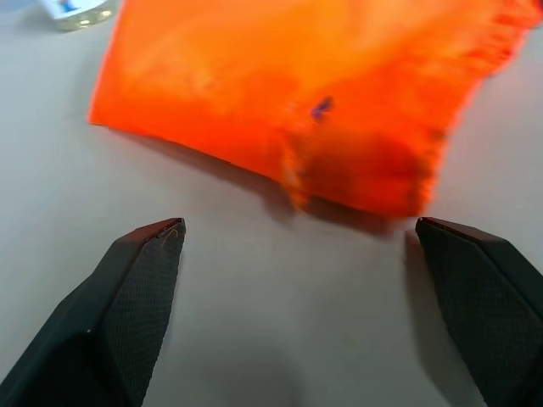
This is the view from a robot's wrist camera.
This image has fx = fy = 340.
What is the distance between the camera and the spot at pixel (198, 91), in centimeters? Round it.
13 cm

Is the spot at pixel (265, 107) nearer than 6 cm to the camera or not?
no

Is the spot at pixel (490, 275) set back farther from the camera than the spot at pixel (351, 261)?
no

how far away is the spot at pixel (462, 323) from the camera in this shot
Report lengths in centimeters. Round it.
7 cm

